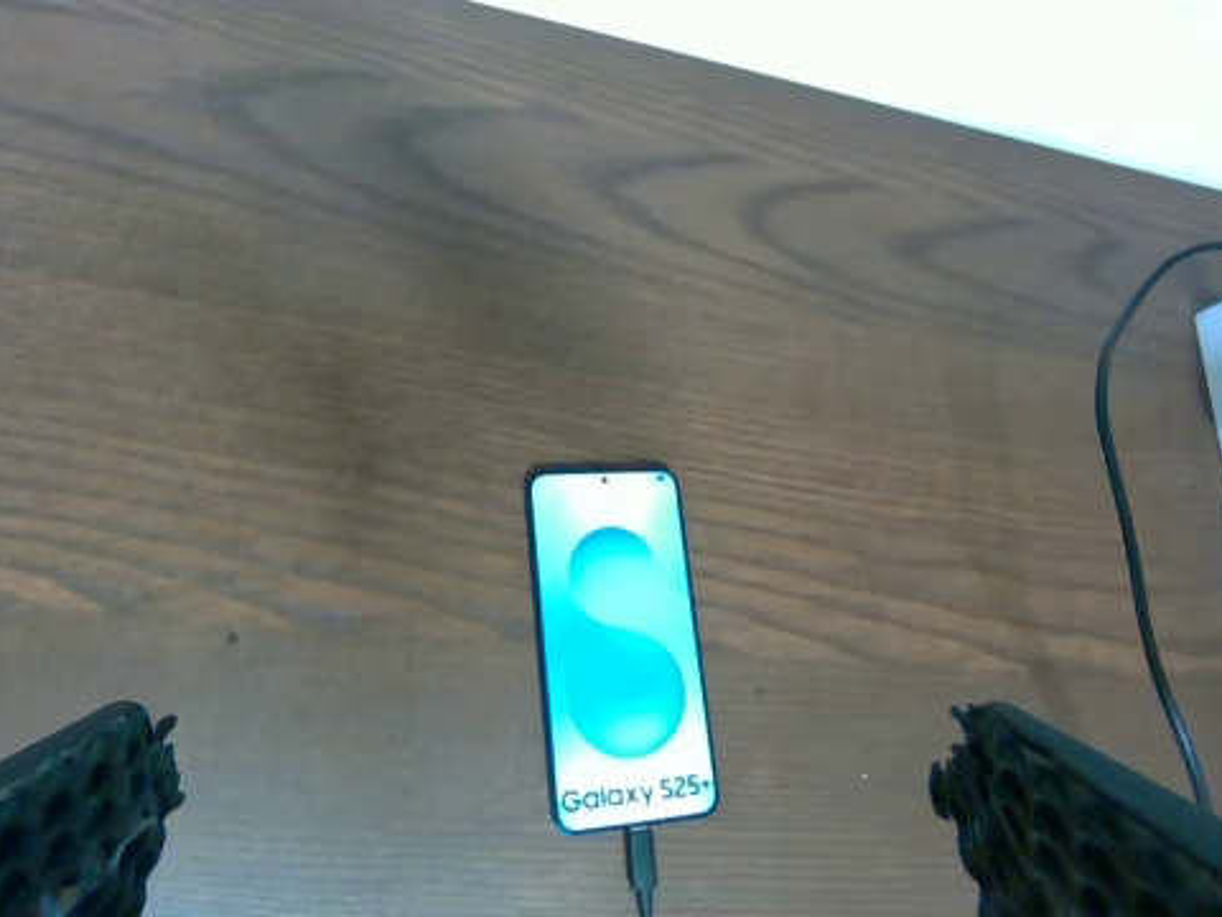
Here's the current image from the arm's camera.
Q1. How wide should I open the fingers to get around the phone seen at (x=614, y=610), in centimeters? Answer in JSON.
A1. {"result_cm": 7.4}

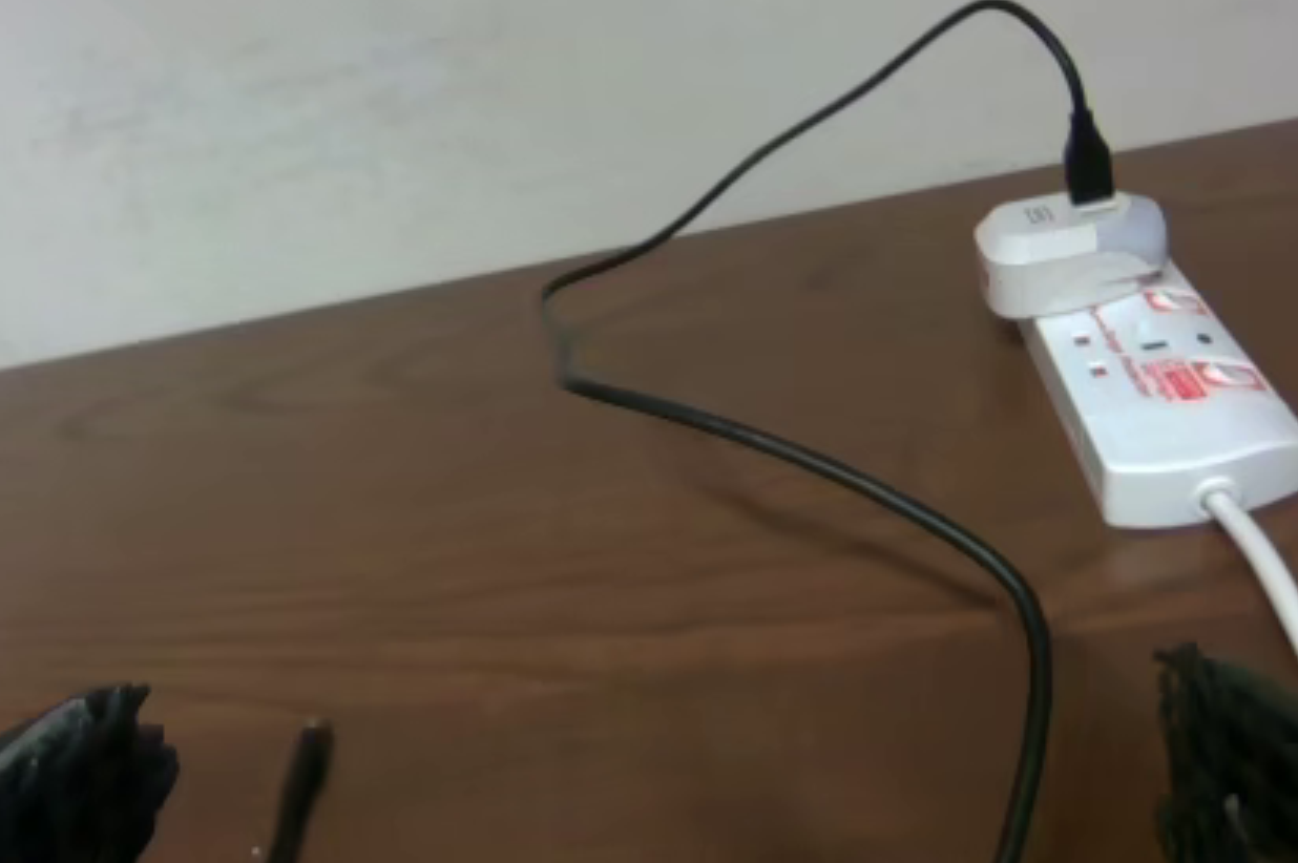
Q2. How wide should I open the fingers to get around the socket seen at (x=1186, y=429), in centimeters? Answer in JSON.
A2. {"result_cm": 6.7}

